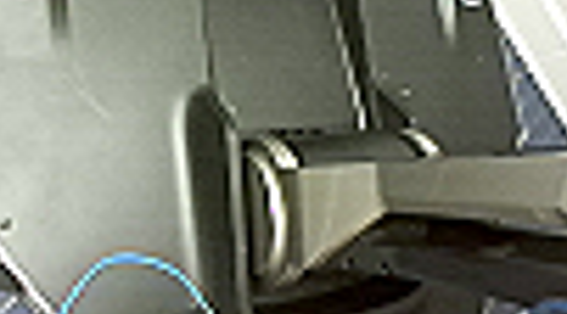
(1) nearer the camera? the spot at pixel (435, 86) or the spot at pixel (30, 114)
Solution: the spot at pixel (30, 114)
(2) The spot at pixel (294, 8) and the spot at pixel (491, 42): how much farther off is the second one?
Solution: roughly 10.0 centimetres
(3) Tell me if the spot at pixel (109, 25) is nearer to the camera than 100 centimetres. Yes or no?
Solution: yes
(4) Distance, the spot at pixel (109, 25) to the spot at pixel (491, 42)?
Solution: roughly 50.4 centimetres
